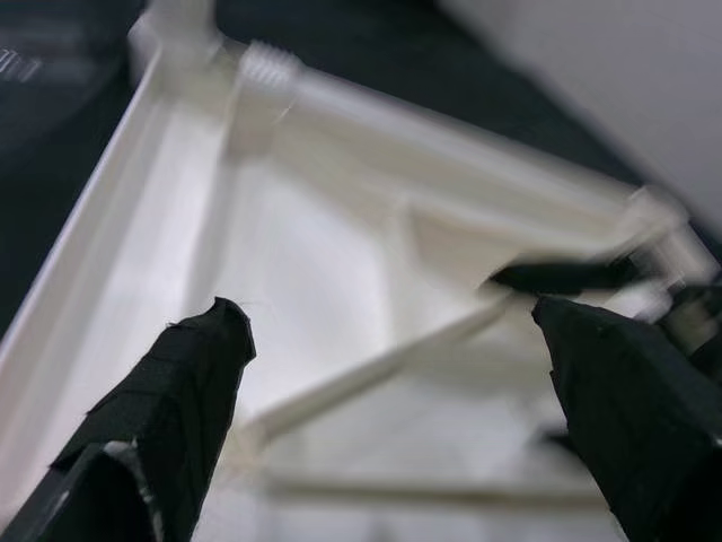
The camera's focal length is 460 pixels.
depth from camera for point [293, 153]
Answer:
Point [293, 153] appears at a camera distance of 29.3 cm.
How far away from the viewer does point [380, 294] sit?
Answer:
From where the picture was taken, point [380, 294] is about 25.7 cm away.
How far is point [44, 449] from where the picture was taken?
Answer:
Point [44, 449] is at a depth of 16.1 cm.
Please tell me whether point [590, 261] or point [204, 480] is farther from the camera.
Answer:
Seen from the camera, of point [590, 261] and point [204, 480] the further one is point [590, 261].
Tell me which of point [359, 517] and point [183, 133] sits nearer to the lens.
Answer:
For point [359, 517] versus point [183, 133], closer to the camera is point [359, 517].
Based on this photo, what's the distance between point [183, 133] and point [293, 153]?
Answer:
The direct distance between point [183, 133] and point [293, 153] works out to 6.9 cm.
